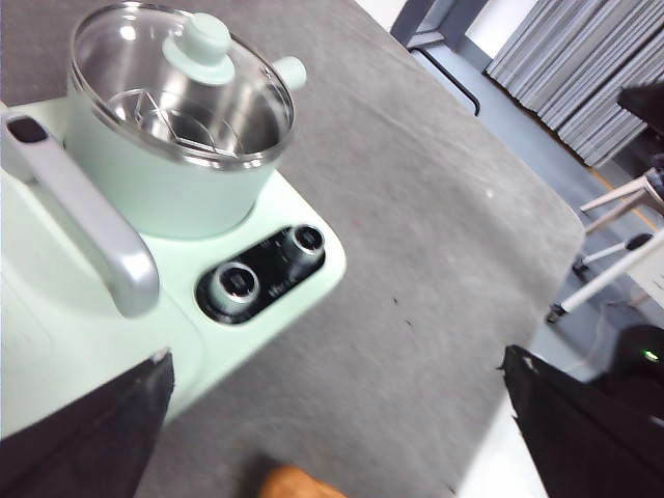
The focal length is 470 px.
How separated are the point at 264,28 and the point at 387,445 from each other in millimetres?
610

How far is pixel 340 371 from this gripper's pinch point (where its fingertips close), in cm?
31.9

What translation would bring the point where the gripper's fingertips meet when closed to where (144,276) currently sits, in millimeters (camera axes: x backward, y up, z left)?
(-140, 15, 110)

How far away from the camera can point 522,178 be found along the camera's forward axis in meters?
0.84

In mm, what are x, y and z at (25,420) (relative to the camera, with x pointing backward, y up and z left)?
(-230, -84, 153)

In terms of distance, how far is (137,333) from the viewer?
0.28 m

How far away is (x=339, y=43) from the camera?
80.5cm

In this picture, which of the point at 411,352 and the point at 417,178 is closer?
the point at 411,352

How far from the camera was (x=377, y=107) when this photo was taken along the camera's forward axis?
74.0cm

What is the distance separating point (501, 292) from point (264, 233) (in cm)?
35.5

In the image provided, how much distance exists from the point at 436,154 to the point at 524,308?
276 millimetres

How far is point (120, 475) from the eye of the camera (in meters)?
0.10

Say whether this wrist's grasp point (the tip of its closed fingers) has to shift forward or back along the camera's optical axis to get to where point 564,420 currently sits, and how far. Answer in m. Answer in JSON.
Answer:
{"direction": "back", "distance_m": 0.030}

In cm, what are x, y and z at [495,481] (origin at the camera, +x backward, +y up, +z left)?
(-44.2, -21.7, -14.5)

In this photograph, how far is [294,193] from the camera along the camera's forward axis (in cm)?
45.7

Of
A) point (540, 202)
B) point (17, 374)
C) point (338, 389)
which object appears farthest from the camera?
point (540, 202)

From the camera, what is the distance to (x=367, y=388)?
43.5 centimetres

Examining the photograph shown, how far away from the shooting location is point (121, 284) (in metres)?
0.26

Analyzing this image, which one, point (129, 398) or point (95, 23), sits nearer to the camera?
point (129, 398)

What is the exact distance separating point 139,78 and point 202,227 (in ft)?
0.42

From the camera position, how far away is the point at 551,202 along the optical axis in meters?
0.84

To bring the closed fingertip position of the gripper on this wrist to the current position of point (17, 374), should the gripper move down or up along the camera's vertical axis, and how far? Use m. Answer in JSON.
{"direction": "down", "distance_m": 0.033}

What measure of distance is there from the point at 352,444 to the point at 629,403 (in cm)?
27.4

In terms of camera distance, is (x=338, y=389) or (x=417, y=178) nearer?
(x=338, y=389)

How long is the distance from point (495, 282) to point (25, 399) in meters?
0.53

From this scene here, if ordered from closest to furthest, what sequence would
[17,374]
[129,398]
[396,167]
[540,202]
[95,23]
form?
1. [129,398]
2. [17,374]
3. [95,23]
4. [396,167]
5. [540,202]

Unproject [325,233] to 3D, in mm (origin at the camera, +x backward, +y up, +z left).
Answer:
(-440, 15, 14)
